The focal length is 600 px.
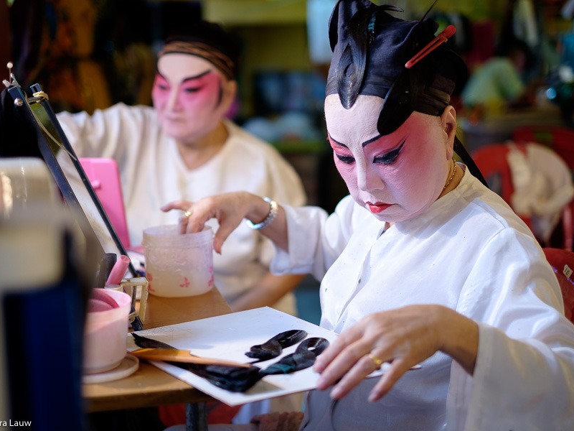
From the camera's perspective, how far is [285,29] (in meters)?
4.29

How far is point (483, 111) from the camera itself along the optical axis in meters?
3.58

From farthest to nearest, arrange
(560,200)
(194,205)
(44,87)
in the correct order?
(560,200) → (44,87) → (194,205)

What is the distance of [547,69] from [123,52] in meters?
2.36

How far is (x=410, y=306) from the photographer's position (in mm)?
697

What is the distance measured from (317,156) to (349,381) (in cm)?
340

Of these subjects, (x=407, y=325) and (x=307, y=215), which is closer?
(x=407, y=325)

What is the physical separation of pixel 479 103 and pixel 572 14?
1.03 m

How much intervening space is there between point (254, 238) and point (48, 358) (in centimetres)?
114

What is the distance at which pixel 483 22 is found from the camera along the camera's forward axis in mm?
3608

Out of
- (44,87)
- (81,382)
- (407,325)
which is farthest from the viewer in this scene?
(44,87)

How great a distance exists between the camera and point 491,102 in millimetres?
3569

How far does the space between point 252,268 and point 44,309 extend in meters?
1.18

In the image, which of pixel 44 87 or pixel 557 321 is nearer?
pixel 557 321

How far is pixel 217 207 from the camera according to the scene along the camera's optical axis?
3.90ft

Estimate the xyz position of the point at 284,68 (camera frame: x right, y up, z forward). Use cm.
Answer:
(-2, 106, 431)

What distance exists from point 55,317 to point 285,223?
2.63 feet

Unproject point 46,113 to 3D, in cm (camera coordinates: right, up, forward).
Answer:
(-41, 17, 102)

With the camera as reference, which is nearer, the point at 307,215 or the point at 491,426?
the point at 491,426

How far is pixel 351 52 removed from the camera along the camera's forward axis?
2.92ft

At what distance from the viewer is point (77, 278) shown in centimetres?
52

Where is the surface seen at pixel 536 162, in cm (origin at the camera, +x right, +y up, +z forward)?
(96, 20, 230)

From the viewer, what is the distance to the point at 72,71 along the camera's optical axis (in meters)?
1.91
